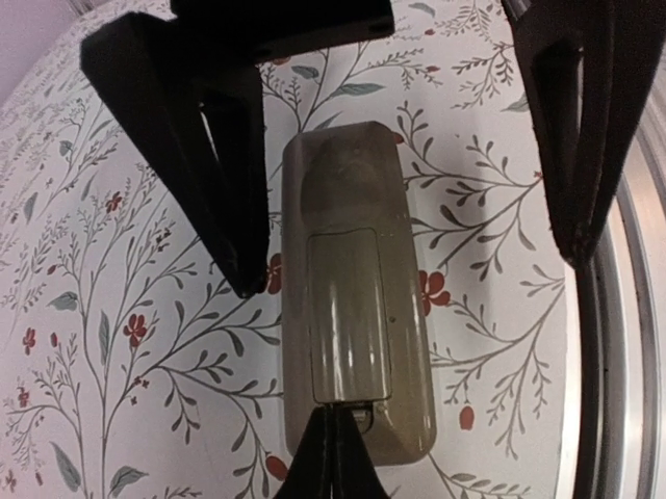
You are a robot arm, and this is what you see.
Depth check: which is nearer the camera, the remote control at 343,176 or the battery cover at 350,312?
The battery cover
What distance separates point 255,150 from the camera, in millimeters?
106 millimeters
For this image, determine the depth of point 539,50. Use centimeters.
7.7 centimeters
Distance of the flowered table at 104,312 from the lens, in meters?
0.156 meters
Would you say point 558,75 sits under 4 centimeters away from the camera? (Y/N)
N
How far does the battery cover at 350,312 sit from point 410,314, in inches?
0.8 inches
